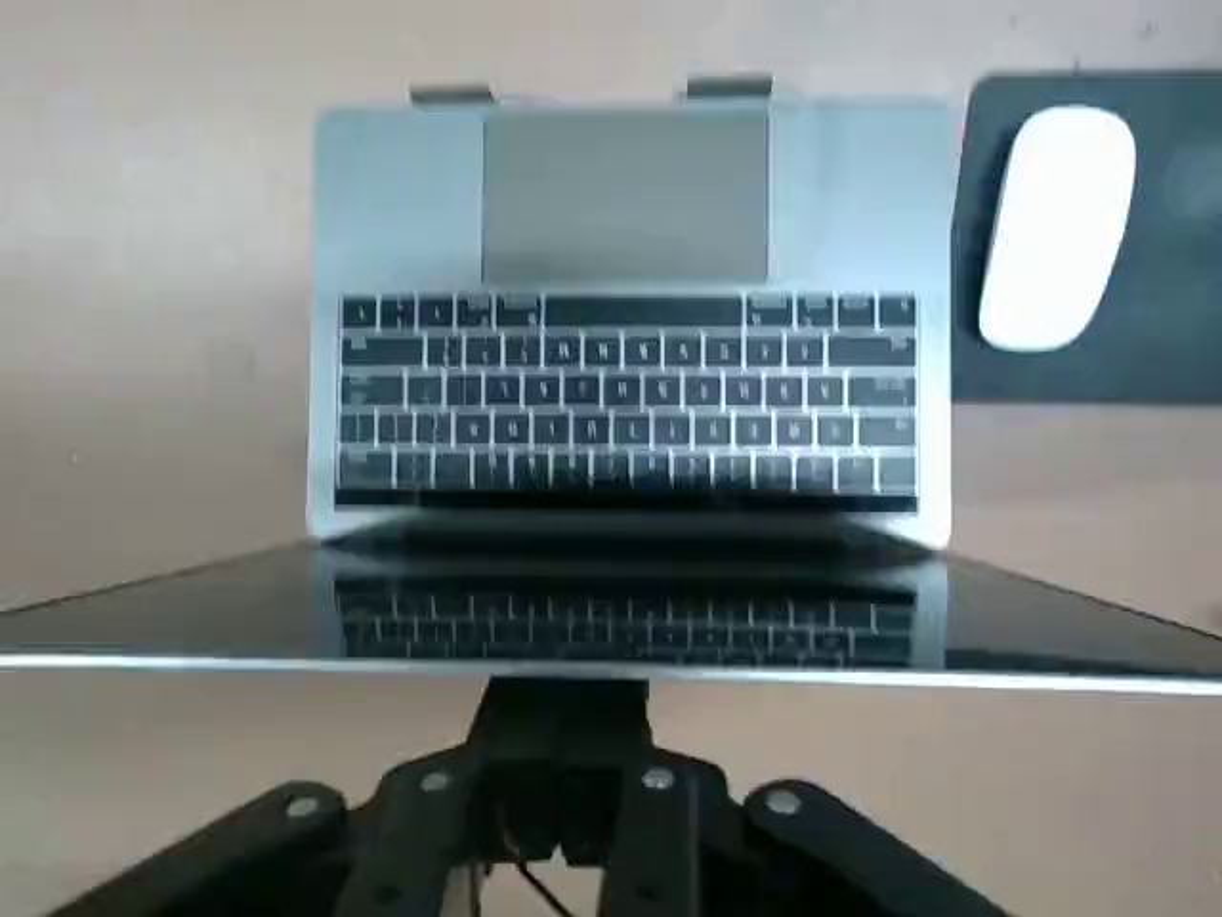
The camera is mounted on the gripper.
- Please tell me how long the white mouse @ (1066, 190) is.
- Maybe 11 centimetres.
